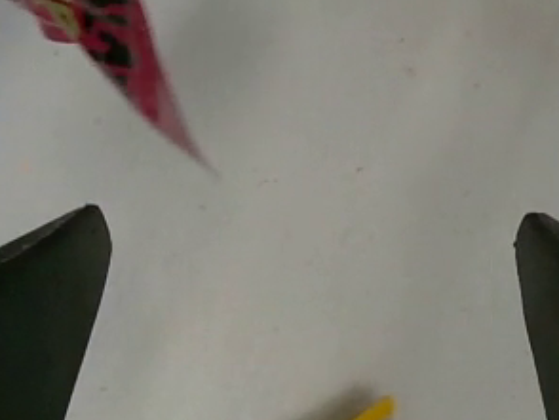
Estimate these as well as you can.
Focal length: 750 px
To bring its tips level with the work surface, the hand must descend 0.230m.
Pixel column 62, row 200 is 0.000m above the work surface.
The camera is 0.370m above the work surface.
